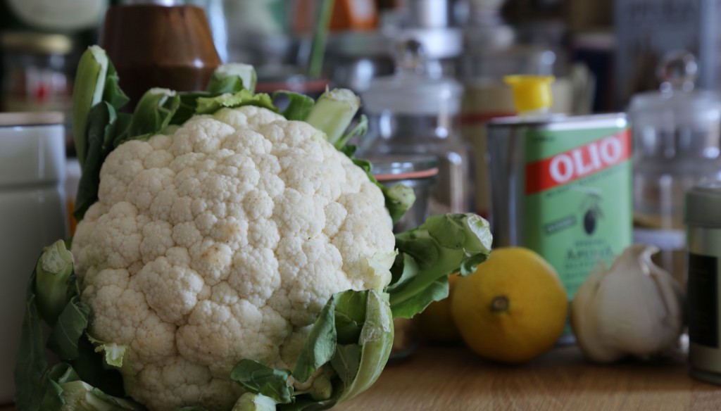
Prompt: From the camera, how far is the metal canister at (563, 189)? (Unit: cm)
Response: 84.2 centimetres

Prompt: The yellow bottle cap at (531, 91) or the glass jar at (411, 220) bigger?
Response: The glass jar

Prompt: Is the metal canister at (563, 189) small enough across to fit a 13 centimetres opening?
Response: Yes

